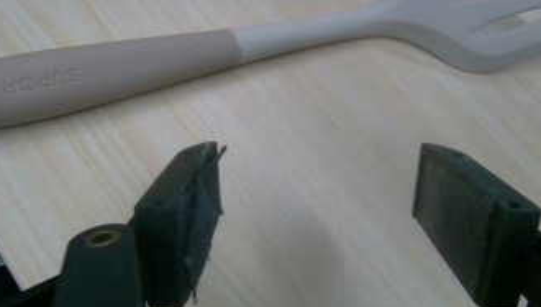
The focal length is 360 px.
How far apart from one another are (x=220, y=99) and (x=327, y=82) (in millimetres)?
51

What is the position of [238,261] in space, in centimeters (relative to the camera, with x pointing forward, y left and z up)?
(13.6, 1.2, -4.1)

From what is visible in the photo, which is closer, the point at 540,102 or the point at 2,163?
the point at 2,163

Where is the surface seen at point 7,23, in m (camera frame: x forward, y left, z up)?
(0.153, 0.111, 0.055)

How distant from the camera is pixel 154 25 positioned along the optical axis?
164 millimetres

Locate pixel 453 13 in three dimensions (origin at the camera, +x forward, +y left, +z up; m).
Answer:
(0.174, -0.093, 0.071)

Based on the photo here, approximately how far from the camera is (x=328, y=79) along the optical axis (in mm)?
170

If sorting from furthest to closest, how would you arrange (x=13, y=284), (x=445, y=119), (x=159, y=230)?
1. (x=445, y=119)
2. (x=13, y=284)
3. (x=159, y=230)

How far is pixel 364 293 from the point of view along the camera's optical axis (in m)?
0.139

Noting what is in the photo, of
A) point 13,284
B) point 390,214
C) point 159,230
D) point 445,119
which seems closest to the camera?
point 159,230

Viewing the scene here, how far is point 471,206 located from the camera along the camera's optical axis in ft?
0.245

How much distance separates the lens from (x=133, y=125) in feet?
0.483

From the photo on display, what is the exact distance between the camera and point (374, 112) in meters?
0.168

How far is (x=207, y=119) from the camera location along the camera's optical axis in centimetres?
15.3

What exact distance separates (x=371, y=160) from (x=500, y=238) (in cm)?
9.3

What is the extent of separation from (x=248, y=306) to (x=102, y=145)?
83mm

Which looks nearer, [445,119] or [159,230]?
[159,230]

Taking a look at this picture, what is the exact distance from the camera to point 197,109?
0.506ft

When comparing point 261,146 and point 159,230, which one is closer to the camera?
point 159,230

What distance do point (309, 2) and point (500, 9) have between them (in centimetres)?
9.8

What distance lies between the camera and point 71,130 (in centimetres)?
14.3
